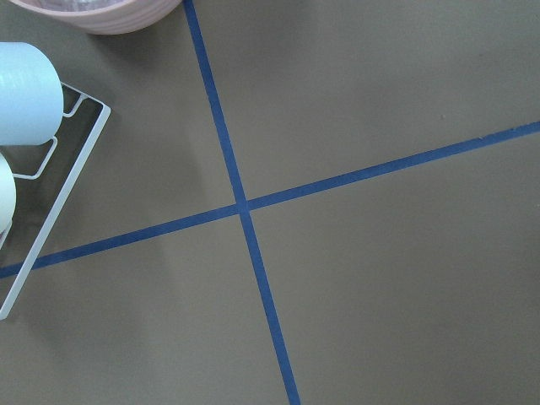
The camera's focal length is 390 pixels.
[request] Estimate how far point 138,198 lies from point 103,233 in the physical scene.
[reply] ~47 millimeters.
[request] How far are point 434,322 and point 509,276 from each other?
[reply] ~82 millimeters.
[request] What's the distance between point 480,115 and point 461,125?
[reply] ~21 millimeters.
[request] Quick one: depth of point 138,198?
[reply] ~376 millimeters.
[request] What's the range from the camera to point 480,115?
[reply] ~373 millimeters.
